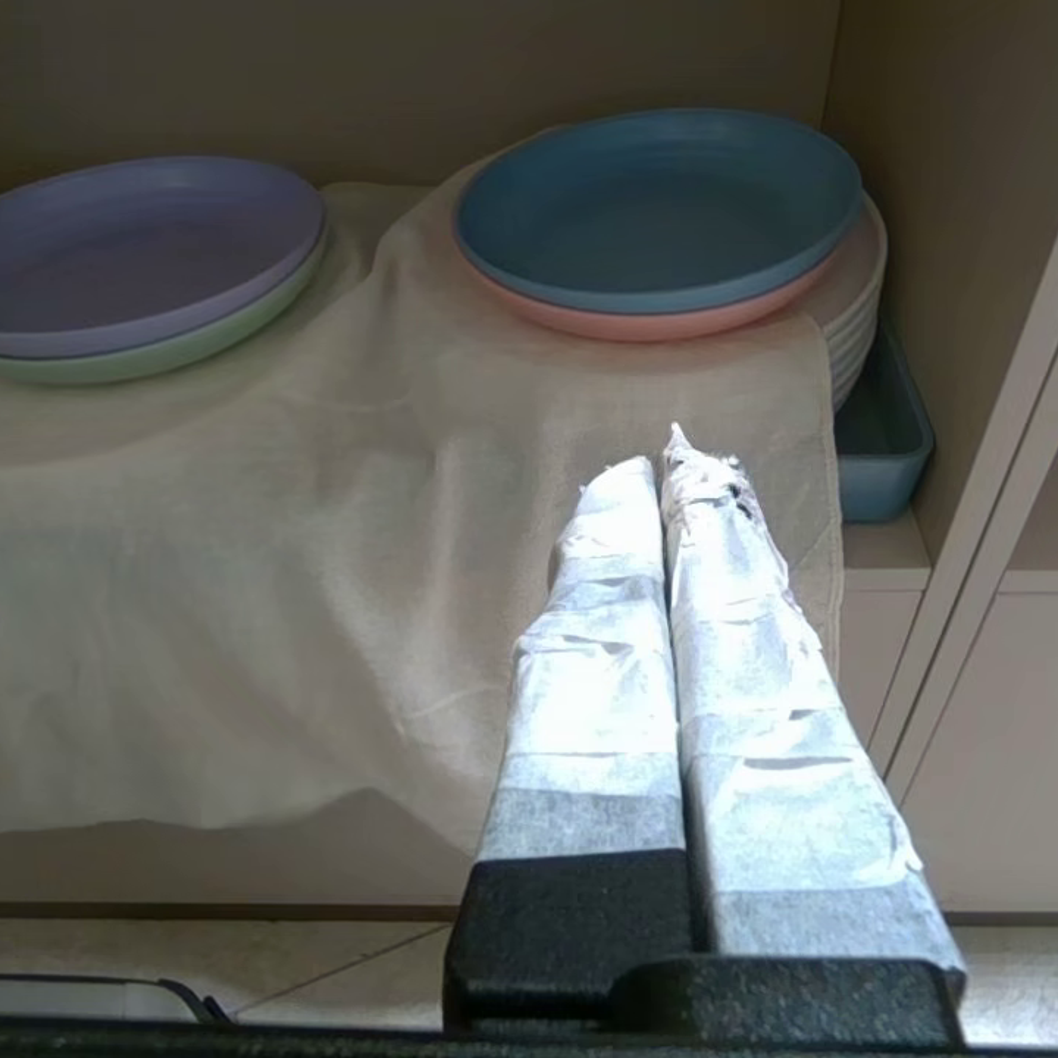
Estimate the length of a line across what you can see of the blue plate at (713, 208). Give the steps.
Actual size: about 19.0 cm
Edge pixels: (455, 224), (860, 199)
Size in the image = sqrt((860 - 455)^2 + (224 - 199)^2) = 406 px
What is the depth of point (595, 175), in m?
0.524
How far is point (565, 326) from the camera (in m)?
0.411
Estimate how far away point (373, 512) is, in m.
0.405
